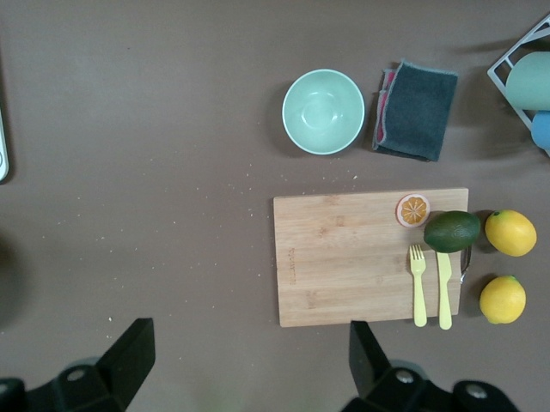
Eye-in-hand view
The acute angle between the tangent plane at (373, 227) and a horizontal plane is 0 degrees.
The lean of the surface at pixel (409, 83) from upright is 85 degrees.
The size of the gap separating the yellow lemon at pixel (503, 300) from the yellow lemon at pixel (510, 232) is 4.2 cm.
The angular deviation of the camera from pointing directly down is 12 degrees.
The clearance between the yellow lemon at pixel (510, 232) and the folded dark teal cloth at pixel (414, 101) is 13.7 cm.
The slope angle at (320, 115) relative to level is 5 degrees.
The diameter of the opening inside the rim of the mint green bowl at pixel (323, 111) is 11.0 cm.
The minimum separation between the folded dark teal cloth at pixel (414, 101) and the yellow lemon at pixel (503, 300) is 24.2 cm.
